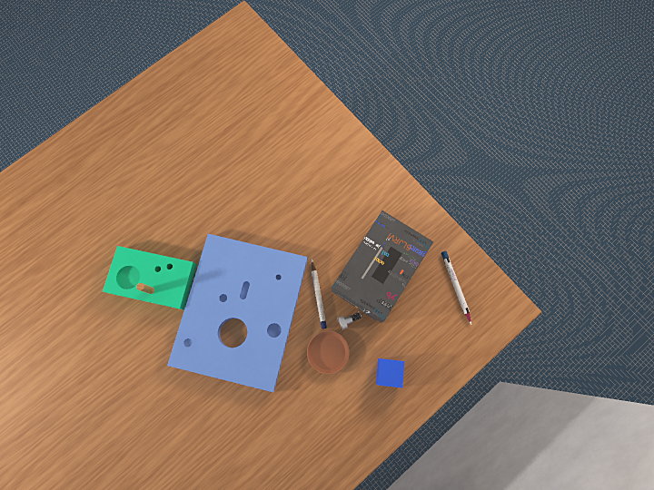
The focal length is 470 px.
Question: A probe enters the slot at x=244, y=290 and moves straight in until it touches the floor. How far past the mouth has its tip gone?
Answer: 7 millimeters

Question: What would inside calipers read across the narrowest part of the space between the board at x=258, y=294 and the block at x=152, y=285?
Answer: 6 millimeters

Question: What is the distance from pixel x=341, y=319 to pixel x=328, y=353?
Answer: 59 millimeters

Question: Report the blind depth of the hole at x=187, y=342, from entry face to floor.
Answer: 4 millimeters

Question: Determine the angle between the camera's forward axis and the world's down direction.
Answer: 13 deg

